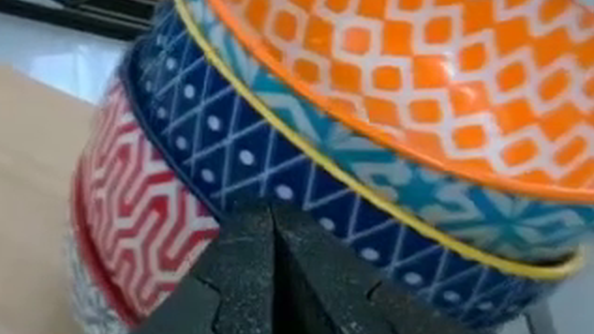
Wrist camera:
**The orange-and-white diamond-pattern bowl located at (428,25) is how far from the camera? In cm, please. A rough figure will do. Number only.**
20

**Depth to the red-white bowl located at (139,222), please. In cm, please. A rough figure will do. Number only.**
13

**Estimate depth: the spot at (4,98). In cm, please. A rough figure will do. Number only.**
27

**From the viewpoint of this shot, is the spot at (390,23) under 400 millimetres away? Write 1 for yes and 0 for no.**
1

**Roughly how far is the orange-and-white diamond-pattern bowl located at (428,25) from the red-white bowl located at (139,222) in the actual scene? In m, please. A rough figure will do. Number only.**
0.12

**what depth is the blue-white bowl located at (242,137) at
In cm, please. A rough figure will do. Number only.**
11

